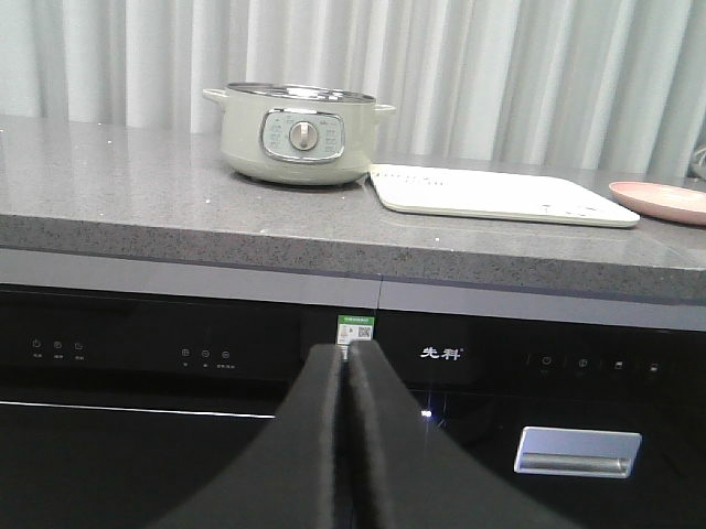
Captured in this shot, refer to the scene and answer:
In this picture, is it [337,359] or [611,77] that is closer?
[337,359]

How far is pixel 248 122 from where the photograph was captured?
772 mm

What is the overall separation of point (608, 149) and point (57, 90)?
48.38 inches

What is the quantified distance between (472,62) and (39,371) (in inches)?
38.86

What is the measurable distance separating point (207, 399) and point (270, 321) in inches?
5.16

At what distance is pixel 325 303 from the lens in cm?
64.8

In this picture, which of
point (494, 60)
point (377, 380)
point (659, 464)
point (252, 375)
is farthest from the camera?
point (494, 60)

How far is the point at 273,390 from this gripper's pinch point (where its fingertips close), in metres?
0.592

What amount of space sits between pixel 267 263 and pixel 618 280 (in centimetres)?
40.1

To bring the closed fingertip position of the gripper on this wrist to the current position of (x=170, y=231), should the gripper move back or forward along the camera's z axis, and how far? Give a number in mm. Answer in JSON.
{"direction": "forward", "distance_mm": 481}

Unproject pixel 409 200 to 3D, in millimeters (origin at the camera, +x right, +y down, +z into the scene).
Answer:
(96, -59, 760)

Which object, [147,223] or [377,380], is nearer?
[377,380]

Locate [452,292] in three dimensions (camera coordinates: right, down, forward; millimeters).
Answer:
(132, 59, 646)

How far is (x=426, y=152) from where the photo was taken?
121.7 centimetres

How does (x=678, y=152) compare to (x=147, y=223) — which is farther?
(x=678, y=152)

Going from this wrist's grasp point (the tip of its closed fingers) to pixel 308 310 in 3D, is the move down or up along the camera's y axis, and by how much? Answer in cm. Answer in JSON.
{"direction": "down", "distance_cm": 5.1}

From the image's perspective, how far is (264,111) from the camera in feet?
2.475

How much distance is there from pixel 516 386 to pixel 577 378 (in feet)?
0.250

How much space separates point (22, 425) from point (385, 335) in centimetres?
45.3

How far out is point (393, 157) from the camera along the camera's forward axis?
1.153m

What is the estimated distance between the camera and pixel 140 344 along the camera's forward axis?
2.145ft

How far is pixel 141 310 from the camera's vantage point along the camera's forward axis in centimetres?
64.0

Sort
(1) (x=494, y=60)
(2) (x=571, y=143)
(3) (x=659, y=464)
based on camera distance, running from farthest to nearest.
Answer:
(2) (x=571, y=143), (1) (x=494, y=60), (3) (x=659, y=464)

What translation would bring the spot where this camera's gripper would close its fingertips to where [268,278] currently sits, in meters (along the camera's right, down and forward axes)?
(-0.083, 0.011, 0.511)

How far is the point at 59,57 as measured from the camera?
1.173 m

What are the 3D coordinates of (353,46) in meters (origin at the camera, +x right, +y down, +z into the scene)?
(0.028, -0.419, 1.174)

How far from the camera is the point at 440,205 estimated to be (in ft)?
2.459
